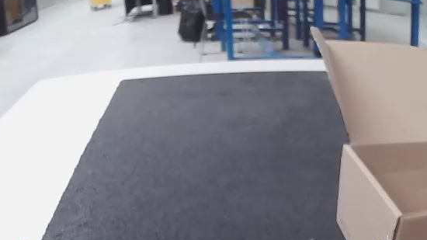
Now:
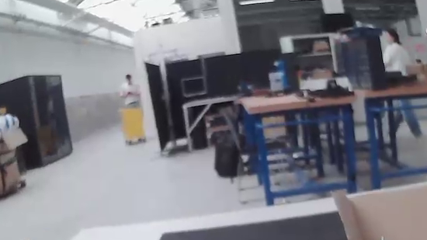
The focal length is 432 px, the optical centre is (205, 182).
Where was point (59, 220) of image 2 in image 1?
[20, 84]
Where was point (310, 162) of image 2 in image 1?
[275, 35]
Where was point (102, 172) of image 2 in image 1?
[65, 35]
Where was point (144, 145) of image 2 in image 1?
[109, 10]
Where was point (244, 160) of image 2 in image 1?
[209, 26]
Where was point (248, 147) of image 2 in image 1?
[214, 14]
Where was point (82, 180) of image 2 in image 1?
[46, 44]
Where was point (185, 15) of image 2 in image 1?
out of view
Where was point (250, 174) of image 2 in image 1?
[213, 40]
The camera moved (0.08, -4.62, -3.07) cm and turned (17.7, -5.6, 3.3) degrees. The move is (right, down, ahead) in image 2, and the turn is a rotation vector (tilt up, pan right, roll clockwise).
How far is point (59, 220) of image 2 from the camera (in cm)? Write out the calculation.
In image 1: (20, 84)
Lens distortion: too large to triangulate
Estimated depth ≈ 419.3 cm
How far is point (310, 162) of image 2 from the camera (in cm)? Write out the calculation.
In image 1: (275, 35)
Lens distortion: too large to triangulate
Estimated depth ≈ 482.8 cm
